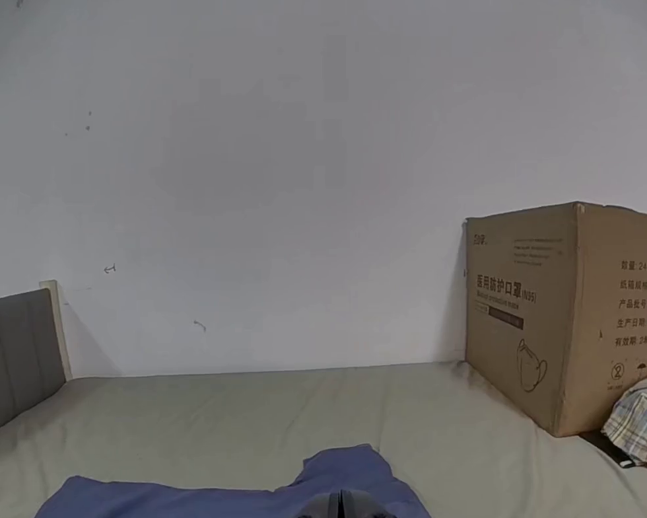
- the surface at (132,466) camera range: 61 centimeters
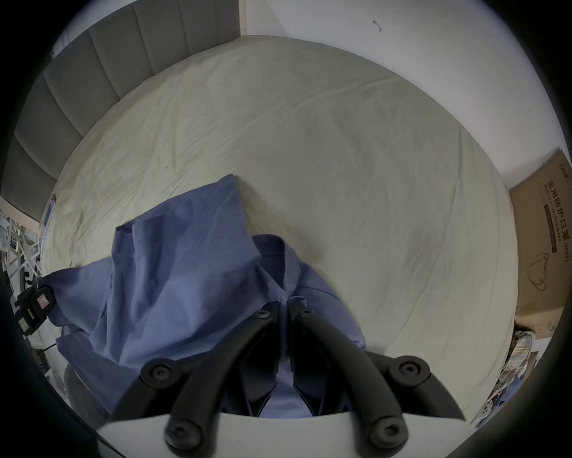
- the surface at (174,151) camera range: 18 centimeters
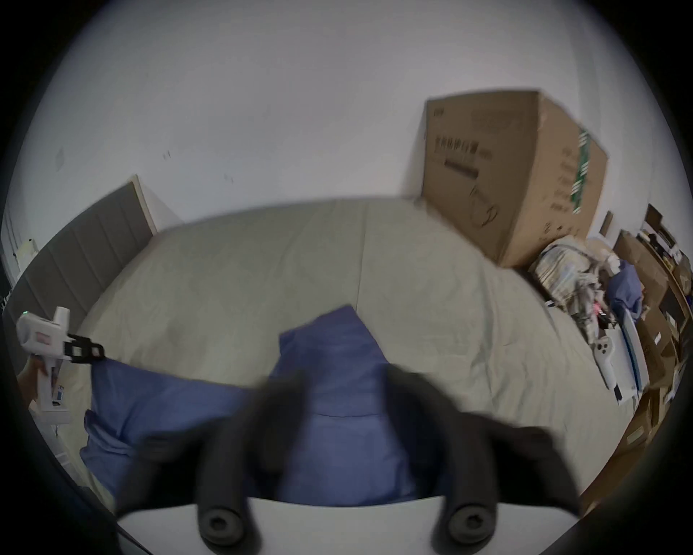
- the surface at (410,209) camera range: 76 centimeters
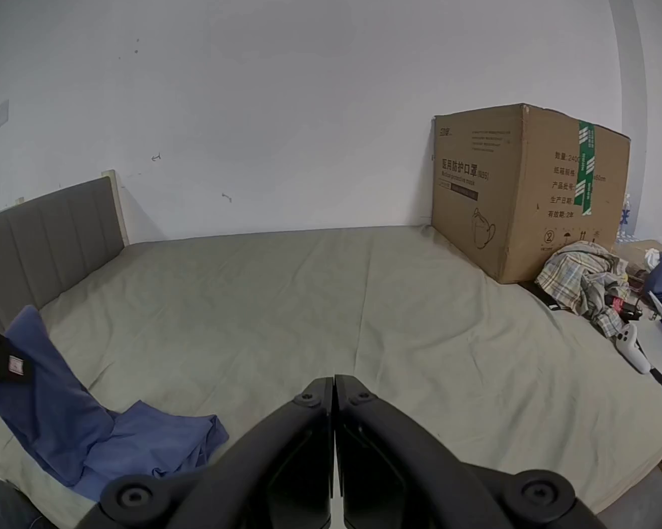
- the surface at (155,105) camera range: 101 centimeters
